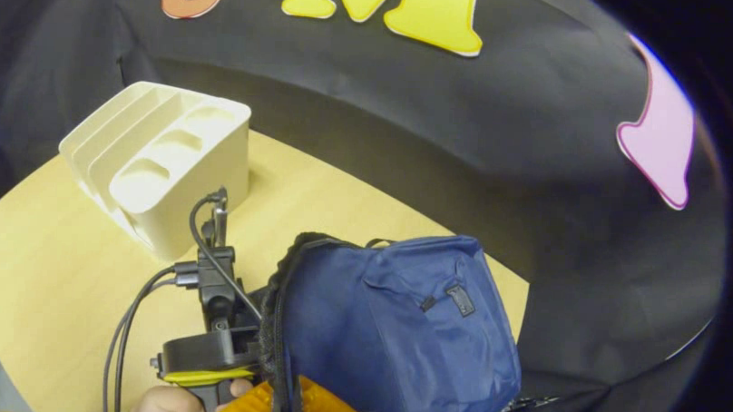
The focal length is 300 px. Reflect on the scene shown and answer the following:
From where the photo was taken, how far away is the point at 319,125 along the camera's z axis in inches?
22.09

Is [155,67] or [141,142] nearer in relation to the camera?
[141,142]

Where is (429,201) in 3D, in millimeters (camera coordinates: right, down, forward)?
(117, -13, 549)

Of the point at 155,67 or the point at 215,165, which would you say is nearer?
the point at 215,165

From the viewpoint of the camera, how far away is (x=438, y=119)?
0.426m

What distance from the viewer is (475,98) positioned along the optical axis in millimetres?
373

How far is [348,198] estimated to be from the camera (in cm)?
56.6

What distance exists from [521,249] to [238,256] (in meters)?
0.479

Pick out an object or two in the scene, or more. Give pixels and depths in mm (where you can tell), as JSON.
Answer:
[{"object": "cream bookshelf", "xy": [162, 161], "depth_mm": 324}, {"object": "schoolbag", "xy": [407, 330]}, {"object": "pale wooden table", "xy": [72, 284], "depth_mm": 294}]

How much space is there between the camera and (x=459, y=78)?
36.7 centimetres

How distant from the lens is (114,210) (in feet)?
1.260

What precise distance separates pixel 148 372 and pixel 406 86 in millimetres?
587

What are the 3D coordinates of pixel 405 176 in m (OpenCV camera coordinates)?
(0.073, -0.062, 0.539)

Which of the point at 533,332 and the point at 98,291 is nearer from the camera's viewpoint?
the point at 98,291

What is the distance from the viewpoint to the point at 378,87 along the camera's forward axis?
44.1cm

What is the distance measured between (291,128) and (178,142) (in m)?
0.274

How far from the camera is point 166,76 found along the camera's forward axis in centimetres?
59.9

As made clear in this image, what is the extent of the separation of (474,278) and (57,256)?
0.710m
